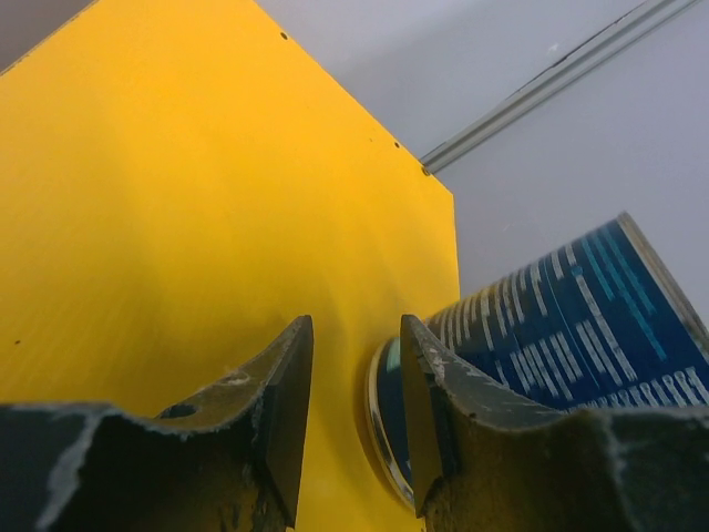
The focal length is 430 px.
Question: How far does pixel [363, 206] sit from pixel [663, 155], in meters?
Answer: About 0.506 meters.

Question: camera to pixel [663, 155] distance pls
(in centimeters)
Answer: About 55.1 centimeters.

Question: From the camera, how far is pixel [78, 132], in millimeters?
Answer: About 136 millimeters.

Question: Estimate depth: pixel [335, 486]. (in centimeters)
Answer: About 15.3 centimeters.

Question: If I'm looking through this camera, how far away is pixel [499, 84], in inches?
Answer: About 22.8 inches.

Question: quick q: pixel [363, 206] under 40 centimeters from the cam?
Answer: Yes.

